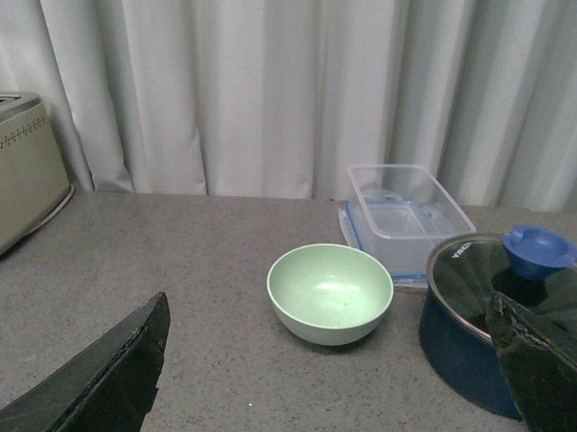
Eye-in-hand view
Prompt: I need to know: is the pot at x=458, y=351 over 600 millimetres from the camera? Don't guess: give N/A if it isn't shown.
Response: no

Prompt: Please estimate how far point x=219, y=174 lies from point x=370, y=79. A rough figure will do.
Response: roughly 301 millimetres

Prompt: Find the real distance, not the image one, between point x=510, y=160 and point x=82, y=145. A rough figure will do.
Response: It comes to 744 millimetres.

